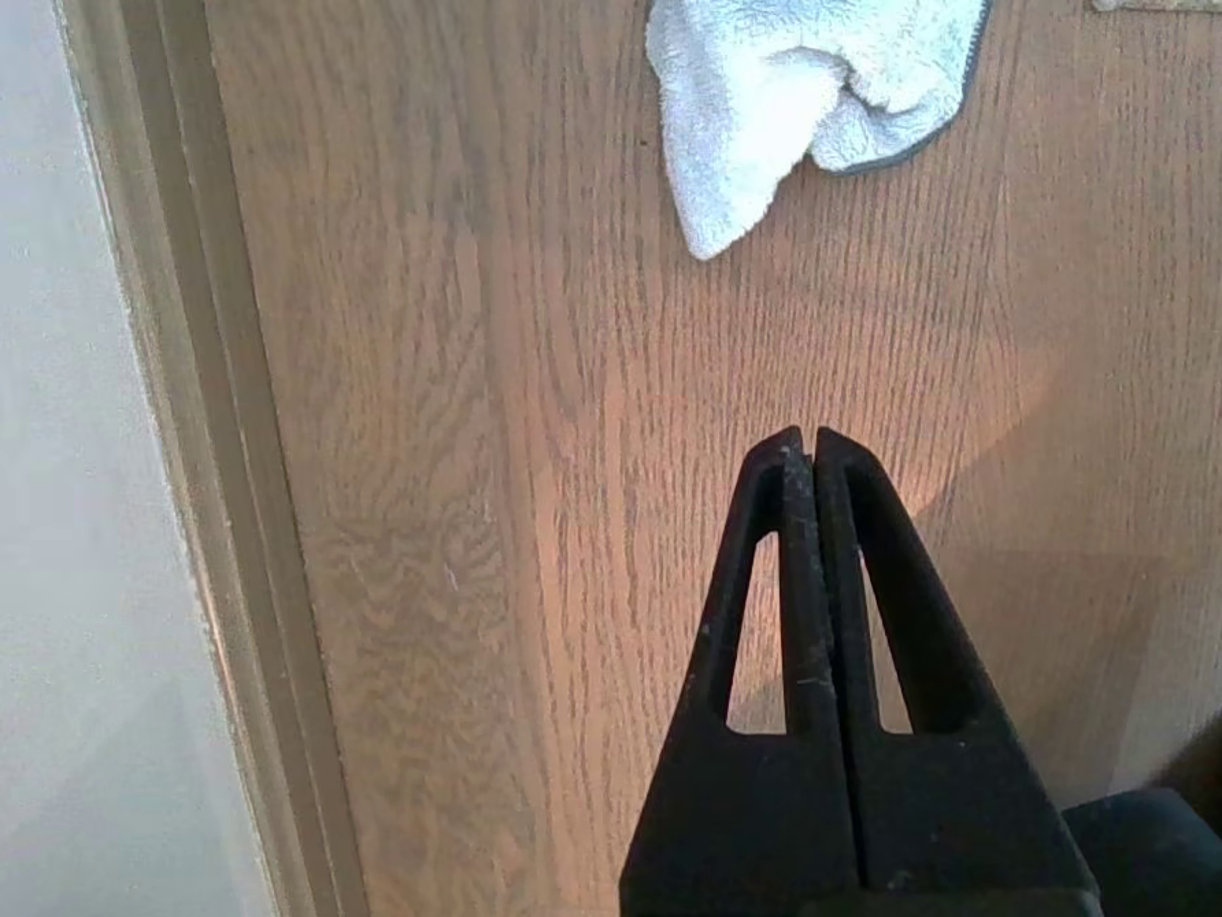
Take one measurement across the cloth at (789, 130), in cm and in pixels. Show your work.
Actual size ≈ 12.9 cm
Endpoints: (661, 130), (941, 130)
Size in the image = 941 - 661 = 280 px
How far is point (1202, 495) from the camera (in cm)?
49.3
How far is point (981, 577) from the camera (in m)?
0.52
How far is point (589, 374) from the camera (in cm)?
47.0
